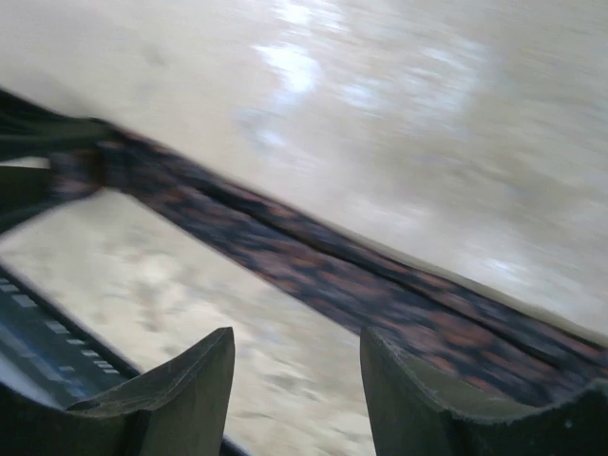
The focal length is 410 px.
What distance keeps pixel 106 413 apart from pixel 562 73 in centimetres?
18.2

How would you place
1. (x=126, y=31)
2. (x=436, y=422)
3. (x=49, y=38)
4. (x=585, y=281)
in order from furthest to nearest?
(x=49, y=38)
(x=126, y=31)
(x=585, y=281)
(x=436, y=422)

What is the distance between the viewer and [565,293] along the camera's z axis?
0.604 ft

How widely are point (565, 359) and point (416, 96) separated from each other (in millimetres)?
141

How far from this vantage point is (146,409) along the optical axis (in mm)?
67

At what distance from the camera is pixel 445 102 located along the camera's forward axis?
17.9 cm

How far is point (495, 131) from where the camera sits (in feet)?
0.57

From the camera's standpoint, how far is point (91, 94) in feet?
0.87

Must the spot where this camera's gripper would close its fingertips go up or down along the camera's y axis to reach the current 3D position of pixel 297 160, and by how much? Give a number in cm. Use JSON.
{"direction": "up", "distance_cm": 7.4}

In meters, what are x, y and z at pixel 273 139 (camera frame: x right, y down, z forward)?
(-0.016, -0.047, 0.220)

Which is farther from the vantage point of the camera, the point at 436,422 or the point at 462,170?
the point at 462,170

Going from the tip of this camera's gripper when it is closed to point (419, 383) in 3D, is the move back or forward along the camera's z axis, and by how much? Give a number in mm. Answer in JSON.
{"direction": "back", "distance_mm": 57}

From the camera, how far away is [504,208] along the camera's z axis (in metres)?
0.18

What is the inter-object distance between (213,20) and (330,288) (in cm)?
15.5

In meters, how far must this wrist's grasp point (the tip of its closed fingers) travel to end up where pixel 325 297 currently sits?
0.09

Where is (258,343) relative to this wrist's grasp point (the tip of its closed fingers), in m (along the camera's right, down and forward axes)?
(-0.027, 0.040, 0.131)

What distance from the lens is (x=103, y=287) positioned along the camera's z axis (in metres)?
0.33

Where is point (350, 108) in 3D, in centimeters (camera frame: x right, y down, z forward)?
(2.2, -5.7, 19.7)

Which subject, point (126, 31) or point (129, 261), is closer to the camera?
point (126, 31)

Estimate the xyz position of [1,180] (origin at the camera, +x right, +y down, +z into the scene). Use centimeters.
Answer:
(-17.5, -2.8, 23.5)

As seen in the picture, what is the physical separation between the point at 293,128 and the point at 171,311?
172 mm

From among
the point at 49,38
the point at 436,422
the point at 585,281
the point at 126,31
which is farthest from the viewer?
the point at 49,38

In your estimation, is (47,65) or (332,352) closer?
(332,352)

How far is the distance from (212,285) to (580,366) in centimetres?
21.1

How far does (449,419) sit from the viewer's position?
0.06 m

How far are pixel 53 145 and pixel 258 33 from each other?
5.22 inches

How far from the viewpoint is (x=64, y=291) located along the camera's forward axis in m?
0.36
